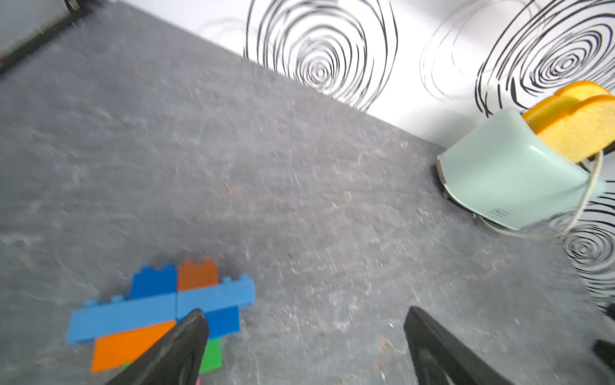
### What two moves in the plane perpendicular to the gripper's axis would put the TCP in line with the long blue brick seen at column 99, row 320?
0.149 meters left, 0.057 meters down

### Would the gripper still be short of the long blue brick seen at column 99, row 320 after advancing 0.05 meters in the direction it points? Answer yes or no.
No

